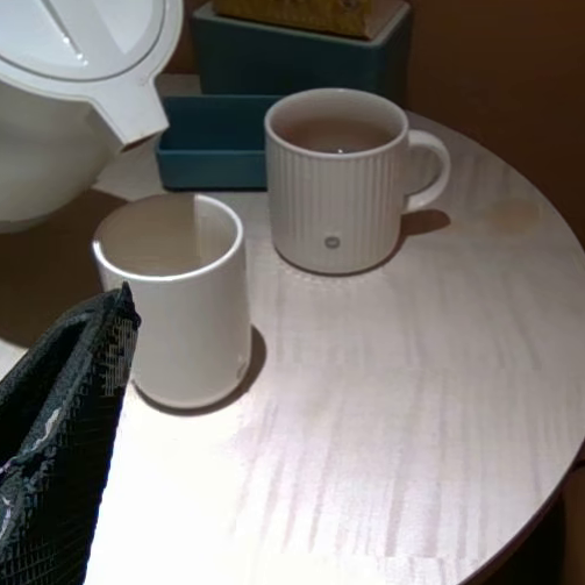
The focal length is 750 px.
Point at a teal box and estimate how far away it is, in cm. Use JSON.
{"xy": [294, 49], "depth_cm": 61.4}
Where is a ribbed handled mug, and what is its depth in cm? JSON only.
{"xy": [343, 176], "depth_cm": 48.1}
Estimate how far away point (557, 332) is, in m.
0.471
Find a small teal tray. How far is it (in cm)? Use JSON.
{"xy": [213, 141], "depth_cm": 62.4}
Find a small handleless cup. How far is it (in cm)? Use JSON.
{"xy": [173, 294], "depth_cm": 37.1}
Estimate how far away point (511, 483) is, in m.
0.385
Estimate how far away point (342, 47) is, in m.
0.605
